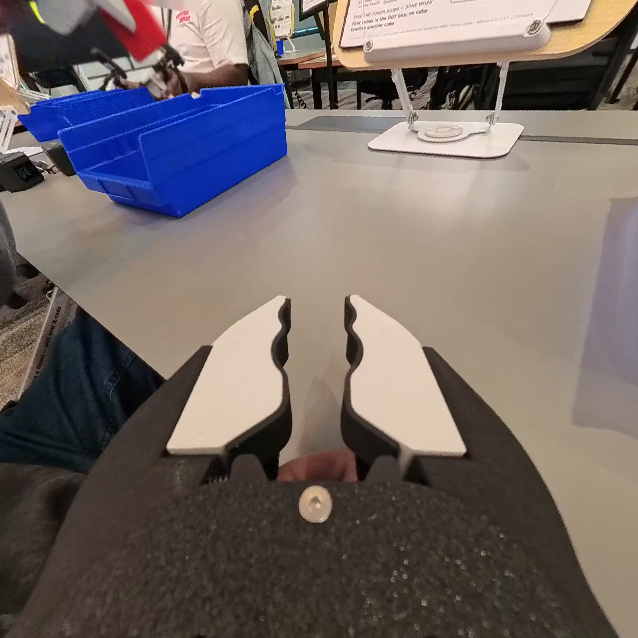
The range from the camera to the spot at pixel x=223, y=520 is 47 mm.
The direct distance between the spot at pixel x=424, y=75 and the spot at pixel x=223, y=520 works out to 3143 mm.
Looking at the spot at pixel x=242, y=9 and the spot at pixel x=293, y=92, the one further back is the spot at pixel x=293, y=92.
